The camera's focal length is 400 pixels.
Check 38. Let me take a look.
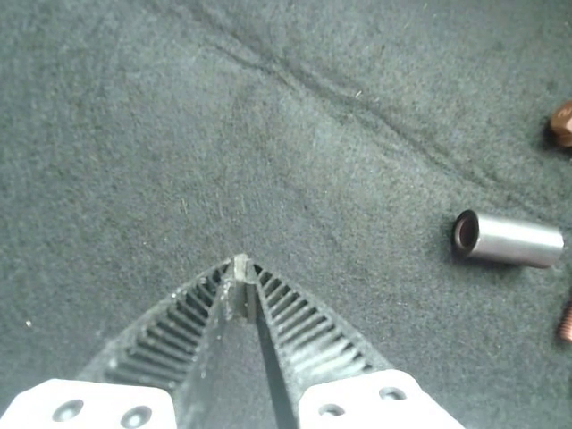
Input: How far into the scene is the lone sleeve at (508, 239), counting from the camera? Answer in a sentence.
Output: In this image, the depth of the lone sleeve at (508, 239) is roughly 5.7 inches.
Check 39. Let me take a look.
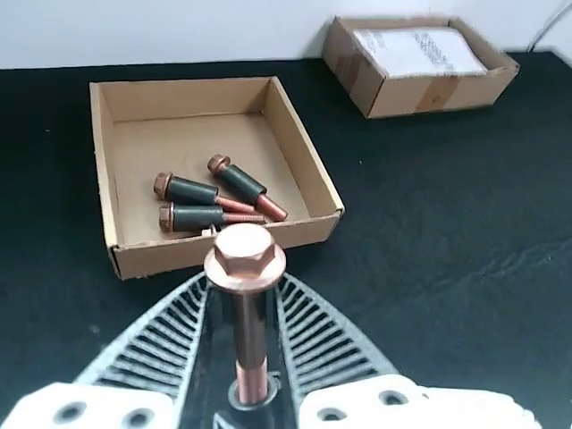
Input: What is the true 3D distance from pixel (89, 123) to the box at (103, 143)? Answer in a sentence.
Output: Measured in 3D, the distance from pixel (89, 123) to the box at (103, 143) is 3.2 inches.
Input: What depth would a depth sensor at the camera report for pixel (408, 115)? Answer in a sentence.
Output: The camera is separated from pixel (408, 115) by 17.7 inches.
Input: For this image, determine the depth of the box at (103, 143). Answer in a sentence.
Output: Measured from the camera, the box at (103, 143) is 11.1 inches away.
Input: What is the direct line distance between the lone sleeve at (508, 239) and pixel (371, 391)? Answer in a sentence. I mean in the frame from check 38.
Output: The 3D distance between the lone sleeve at (508, 239) and pixel (371, 391) comes to 3.7 inches.
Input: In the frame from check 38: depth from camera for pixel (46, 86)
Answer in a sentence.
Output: The photo places pixel (46, 86) at a depth of 5.6 inches.
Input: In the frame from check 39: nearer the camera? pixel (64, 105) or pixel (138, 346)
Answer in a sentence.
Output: Weighing pixel (64, 105) against pixel (138, 346) for camera distance, the nearer is pixel (138, 346).
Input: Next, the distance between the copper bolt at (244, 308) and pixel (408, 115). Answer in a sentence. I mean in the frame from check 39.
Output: The actual distance between the copper bolt at (244, 308) and pixel (408, 115) is close to 15.4 inches.
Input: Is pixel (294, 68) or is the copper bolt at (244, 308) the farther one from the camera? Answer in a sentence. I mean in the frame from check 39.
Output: Of pixel (294, 68) and the copper bolt at (244, 308), the more remote from the camera is pixel (294, 68).
